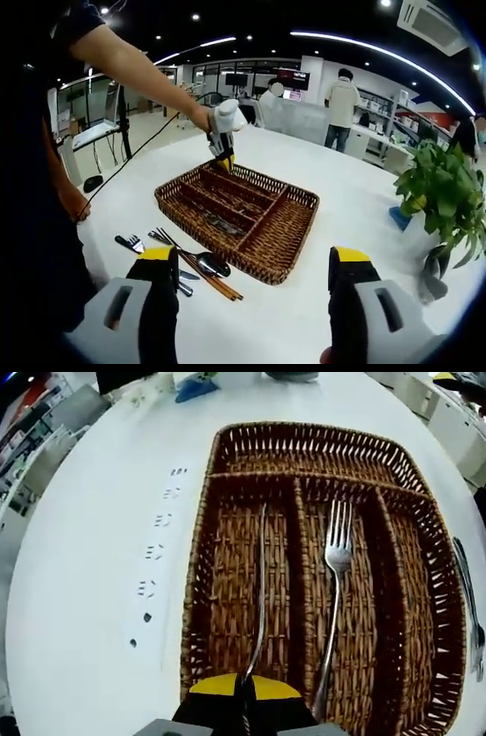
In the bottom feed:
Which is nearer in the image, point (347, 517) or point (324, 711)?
point (324, 711)

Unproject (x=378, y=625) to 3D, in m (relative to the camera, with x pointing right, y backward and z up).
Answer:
(0.125, -0.145, -0.062)

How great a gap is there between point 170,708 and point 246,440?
0.323m

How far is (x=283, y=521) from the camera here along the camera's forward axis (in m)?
0.196

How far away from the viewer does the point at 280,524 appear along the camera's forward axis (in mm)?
195

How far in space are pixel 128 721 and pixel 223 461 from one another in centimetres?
33.5

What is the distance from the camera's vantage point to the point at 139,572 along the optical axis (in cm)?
21.1

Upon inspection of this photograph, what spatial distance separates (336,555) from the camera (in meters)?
0.175

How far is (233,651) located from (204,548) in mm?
91

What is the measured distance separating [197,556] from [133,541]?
5.46 inches

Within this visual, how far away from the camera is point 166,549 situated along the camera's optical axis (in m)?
0.215

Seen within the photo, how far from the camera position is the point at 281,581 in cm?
17.4

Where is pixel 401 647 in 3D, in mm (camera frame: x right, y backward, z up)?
(125, -108, -69)

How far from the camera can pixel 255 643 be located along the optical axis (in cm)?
15.2

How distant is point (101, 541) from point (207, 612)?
21.1 cm

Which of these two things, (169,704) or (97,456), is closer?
(169,704)

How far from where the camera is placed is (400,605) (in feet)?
0.395

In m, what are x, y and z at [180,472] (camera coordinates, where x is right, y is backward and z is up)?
(-0.090, -0.264, 0.120)

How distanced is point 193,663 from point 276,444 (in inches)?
10.32

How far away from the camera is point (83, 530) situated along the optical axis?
10.39 inches

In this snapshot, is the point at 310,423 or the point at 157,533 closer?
the point at 157,533

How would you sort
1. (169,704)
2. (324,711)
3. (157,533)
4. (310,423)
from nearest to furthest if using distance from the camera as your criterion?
(324,711), (169,704), (157,533), (310,423)

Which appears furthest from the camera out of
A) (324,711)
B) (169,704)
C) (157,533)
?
(157,533)
